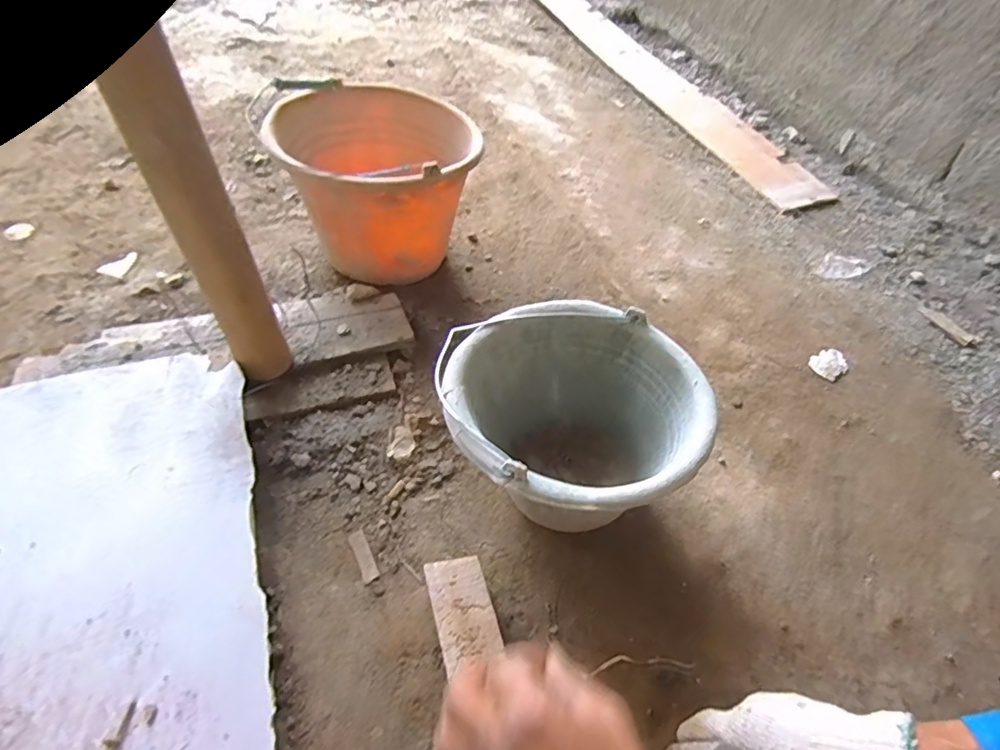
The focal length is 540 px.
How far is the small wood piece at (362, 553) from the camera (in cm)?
57.7
